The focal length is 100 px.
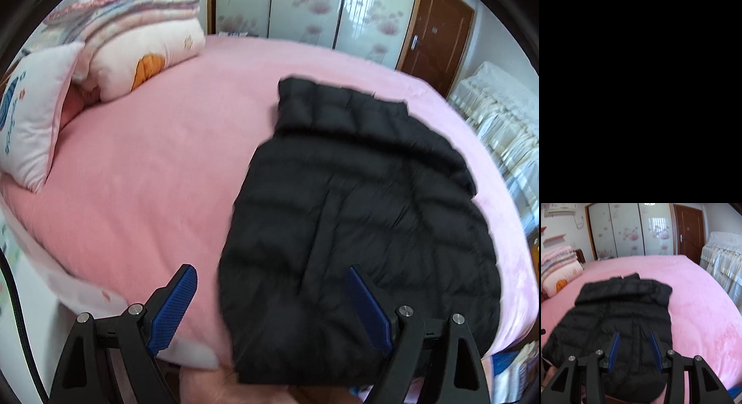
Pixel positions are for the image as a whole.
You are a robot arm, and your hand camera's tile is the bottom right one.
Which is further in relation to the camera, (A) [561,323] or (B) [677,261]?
(B) [677,261]

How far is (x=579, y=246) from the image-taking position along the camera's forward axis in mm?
1535

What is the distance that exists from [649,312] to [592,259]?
2508 mm

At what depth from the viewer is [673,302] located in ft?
1.324

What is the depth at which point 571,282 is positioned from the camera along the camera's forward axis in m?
0.854

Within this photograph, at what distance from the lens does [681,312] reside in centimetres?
35.2

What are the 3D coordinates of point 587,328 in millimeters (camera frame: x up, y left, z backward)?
(-85, 192, -288)

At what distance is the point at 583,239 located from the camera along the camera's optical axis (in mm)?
1570

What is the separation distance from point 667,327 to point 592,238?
2735 millimetres

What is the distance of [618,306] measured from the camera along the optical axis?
35.1 centimetres

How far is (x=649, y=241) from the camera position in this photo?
5.893 ft

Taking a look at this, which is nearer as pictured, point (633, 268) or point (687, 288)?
point (687, 288)

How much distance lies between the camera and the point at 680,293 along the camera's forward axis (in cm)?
45.2

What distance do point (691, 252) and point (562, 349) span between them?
312.2 cm

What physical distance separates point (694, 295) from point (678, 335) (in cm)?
25.7

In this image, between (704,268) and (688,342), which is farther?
(704,268)

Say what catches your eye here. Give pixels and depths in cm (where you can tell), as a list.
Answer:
- pink bed [704,302]: 38.2 cm
- sliding wardrobe [628,231]: 169.2 cm
- black puffer jacket [619,314]: 31.8 cm
- brown door [688,229]

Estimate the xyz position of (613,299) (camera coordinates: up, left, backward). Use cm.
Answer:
(1.5, 11.5, -38.4)
